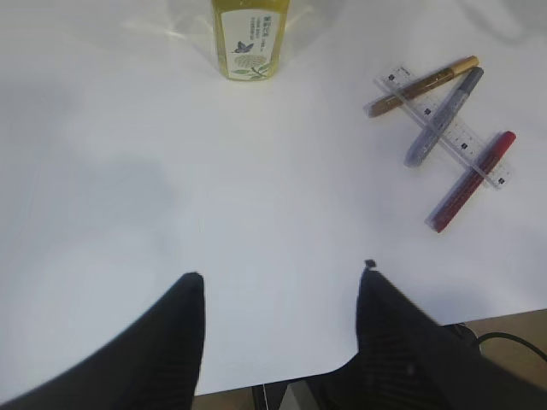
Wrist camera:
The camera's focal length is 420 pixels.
<question>left/right + up/down from the gripper's centerline to the bottle at pixel (x=249, y=36)</question>
<answer>That's 2.3cm to the left and 6.7cm up.</answer>
<question>How far is the bottle at pixel (x=249, y=36) beyond where the jaws currently end, along the gripper axis?</question>
<answer>26.0cm more.</answer>
<question>What is the distance between the camera and the ruler at pixel (x=446, y=127)?</question>
<answer>Roughly 43.6cm from the viewpoint.</answer>
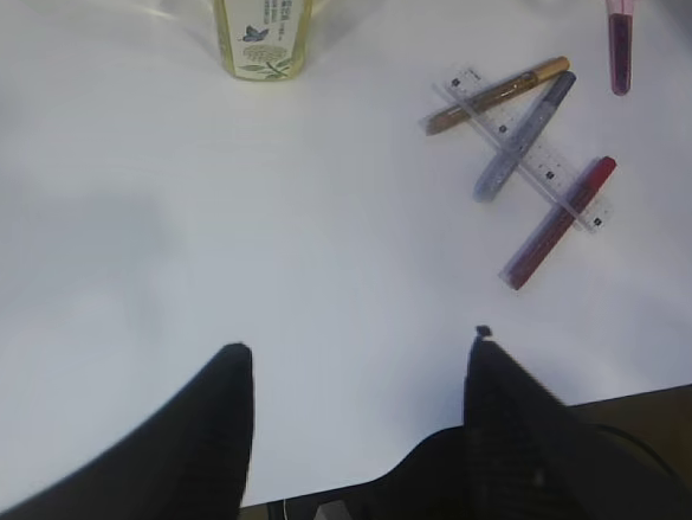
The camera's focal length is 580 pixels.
<question>How far is the glue sticks at pixel (x=525, y=143) beyond where the jaws currently end, along the gripper axis?</question>
<answer>34.5cm more.</answer>
